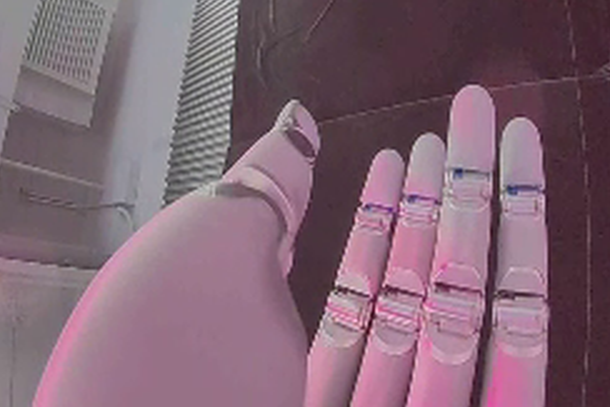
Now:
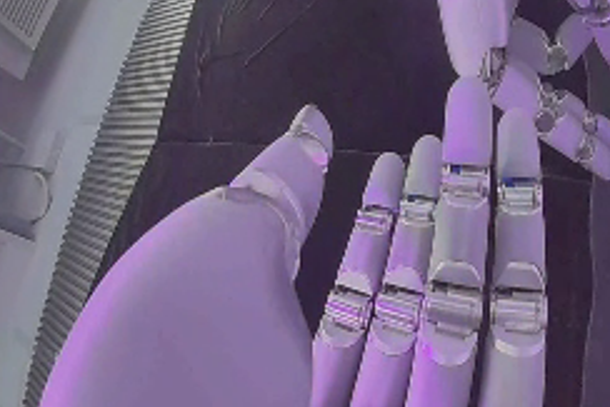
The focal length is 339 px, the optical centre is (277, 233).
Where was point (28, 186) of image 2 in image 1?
[113, 222]
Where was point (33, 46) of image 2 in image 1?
[93, 91]
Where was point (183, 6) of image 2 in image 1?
[229, 3]
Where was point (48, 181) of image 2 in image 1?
[131, 213]
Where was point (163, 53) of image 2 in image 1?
[219, 56]
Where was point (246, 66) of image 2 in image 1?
[309, 40]
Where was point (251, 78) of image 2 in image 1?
[317, 51]
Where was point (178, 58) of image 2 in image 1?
[235, 56]
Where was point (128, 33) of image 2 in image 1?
[181, 48]
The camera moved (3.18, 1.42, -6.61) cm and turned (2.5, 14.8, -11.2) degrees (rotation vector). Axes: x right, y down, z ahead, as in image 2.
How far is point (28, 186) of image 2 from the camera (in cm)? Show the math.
Same point in image 1: (113, 222)
Lens distortion: too large to triangulate
Depth ≈ 160.6 cm
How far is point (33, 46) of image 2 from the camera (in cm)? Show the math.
Same point in image 1: (93, 91)
Lens distortion: too large to triangulate
Depth ≈ 170.2 cm
